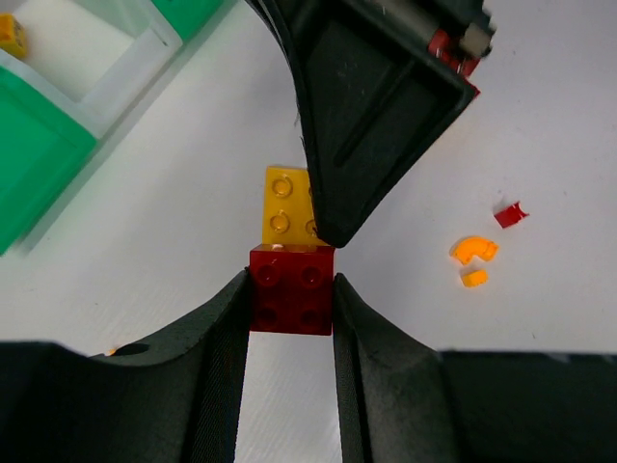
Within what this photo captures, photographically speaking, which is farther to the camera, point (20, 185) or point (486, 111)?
point (486, 111)

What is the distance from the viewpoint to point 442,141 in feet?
1.227

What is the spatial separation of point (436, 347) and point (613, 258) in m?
0.199

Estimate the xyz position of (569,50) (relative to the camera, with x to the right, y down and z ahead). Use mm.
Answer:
(288, -202, 411)

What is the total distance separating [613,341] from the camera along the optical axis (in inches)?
13.41

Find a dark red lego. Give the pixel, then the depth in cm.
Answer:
(292, 287), 13.7 cm

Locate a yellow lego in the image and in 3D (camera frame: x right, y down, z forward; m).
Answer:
(288, 205), at (-0.008, -0.011, 0.155)

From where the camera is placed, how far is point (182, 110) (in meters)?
0.361

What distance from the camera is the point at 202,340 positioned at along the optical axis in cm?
8.1

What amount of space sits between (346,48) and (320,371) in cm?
25.7

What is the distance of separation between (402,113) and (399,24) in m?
0.030

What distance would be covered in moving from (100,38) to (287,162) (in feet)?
0.740

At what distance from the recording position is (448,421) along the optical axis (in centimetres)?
3.6

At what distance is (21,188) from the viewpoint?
0.956 feet

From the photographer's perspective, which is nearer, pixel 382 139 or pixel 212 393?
pixel 212 393

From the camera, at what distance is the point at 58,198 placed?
1.092ft

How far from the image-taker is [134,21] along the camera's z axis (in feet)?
1.127

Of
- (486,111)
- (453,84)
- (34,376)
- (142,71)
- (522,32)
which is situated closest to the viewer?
(34,376)

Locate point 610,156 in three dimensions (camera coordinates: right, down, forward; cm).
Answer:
(31.3, -7.9, 38.4)
